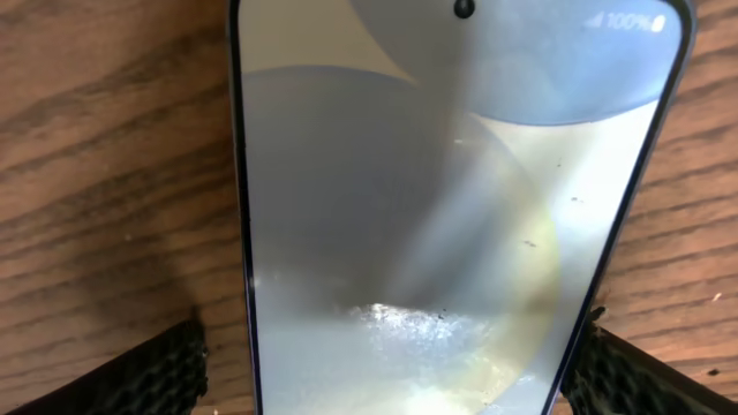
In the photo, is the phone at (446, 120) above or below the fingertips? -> above
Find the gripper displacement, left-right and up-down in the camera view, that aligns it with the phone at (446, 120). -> right by 1.5 cm, then up by 5.6 cm
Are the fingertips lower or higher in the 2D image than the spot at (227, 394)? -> higher
